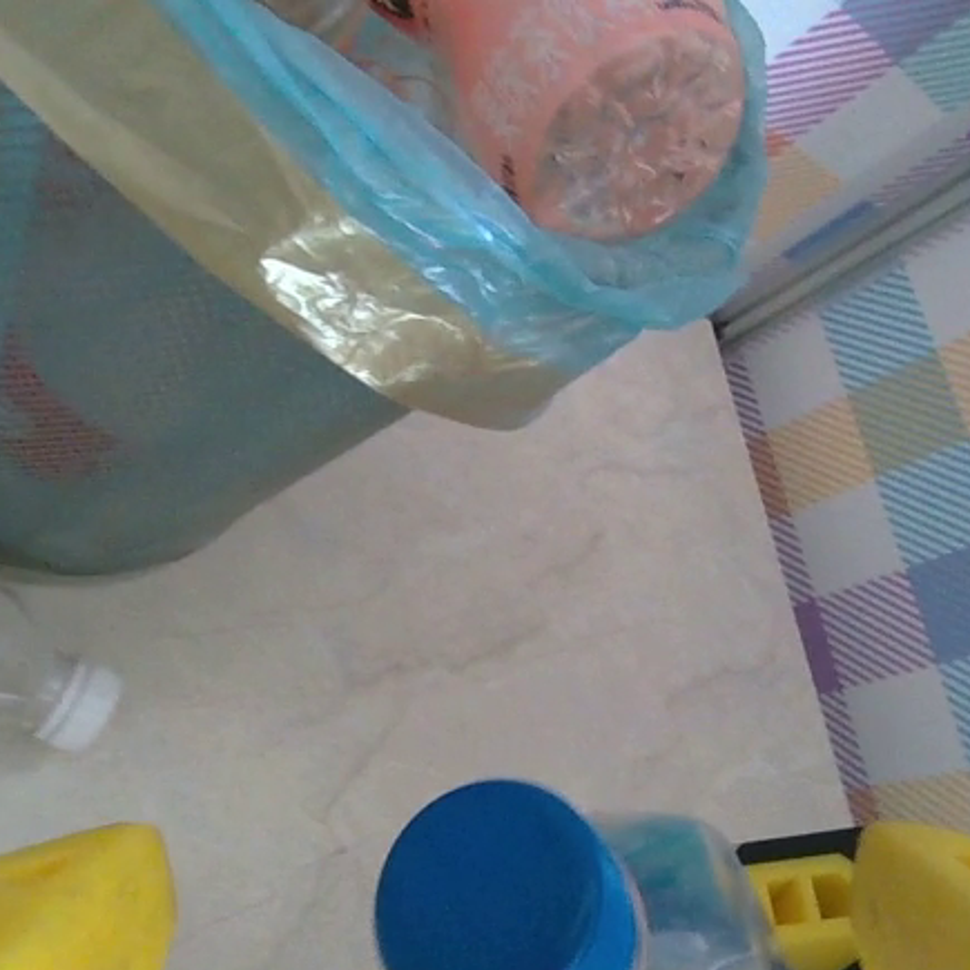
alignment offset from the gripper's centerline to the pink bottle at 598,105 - Right 20 mm, up 74 mm.
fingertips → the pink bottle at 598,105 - 161 mm.
